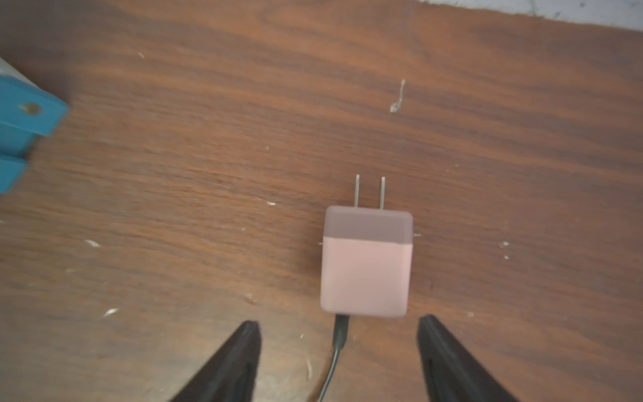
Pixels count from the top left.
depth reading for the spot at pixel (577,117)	13.7 centimeters
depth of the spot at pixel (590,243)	13.0 centimeters
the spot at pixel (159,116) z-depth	14.5 centimeters
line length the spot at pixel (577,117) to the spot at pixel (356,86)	13.6 centimeters
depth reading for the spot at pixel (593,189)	13.3 centimeters
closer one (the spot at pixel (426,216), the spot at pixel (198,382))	the spot at pixel (198,382)
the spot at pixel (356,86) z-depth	14.3 centimeters
